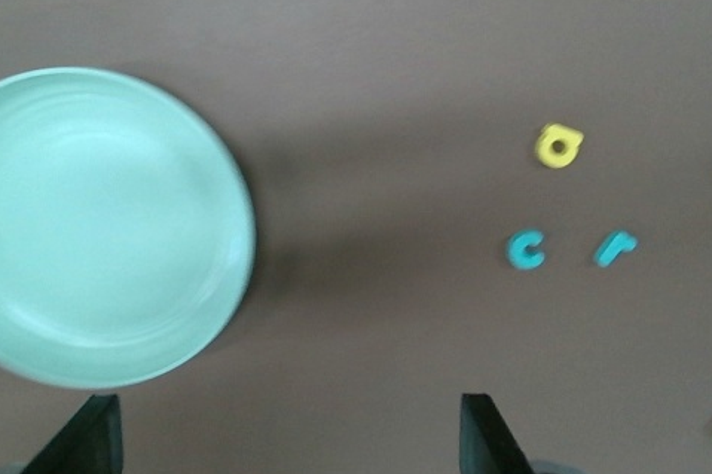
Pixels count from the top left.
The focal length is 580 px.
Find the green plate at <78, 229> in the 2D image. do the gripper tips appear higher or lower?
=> Lower.
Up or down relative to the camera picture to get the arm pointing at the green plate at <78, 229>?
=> Up.
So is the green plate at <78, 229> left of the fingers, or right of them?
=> Left.
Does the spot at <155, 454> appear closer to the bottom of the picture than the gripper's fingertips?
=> Yes.
